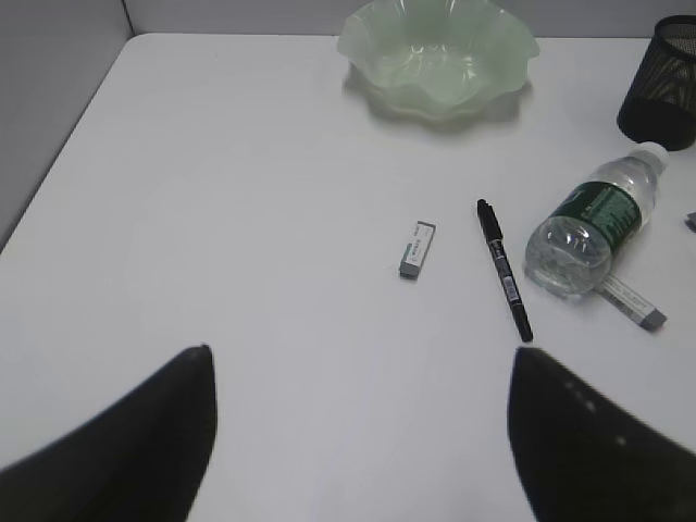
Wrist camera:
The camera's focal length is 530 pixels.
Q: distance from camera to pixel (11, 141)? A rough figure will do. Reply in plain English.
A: Approximately 471 millimeters.
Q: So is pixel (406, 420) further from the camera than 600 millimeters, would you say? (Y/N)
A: N
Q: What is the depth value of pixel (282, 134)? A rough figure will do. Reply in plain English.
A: Its depth is about 555 millimeters.
